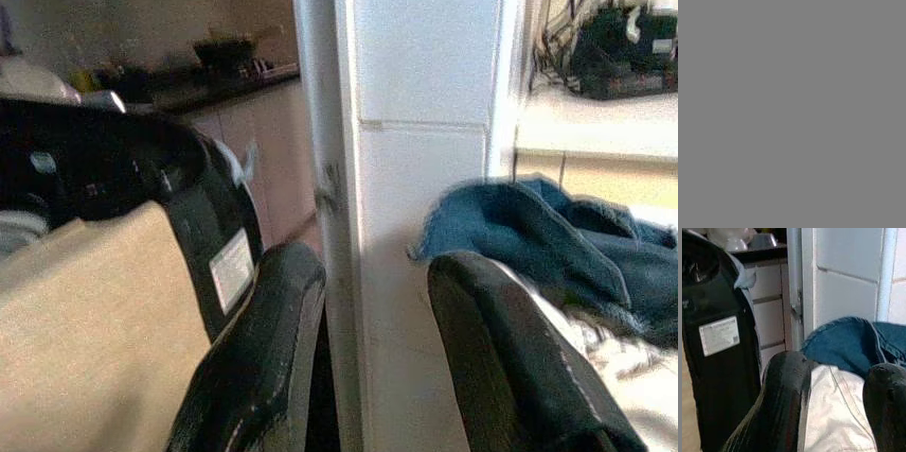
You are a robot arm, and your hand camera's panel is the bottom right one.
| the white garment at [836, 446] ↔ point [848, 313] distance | 0.20m |
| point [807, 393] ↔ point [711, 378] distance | 0.43m |
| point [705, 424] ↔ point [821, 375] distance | 0.27m |
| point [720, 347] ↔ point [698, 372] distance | 0.05m |
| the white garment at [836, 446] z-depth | 0.26m |
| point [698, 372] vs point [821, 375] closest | point [821, 375] |
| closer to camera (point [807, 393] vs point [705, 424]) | point [807, 393] |
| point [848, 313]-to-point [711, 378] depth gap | 0.09m |
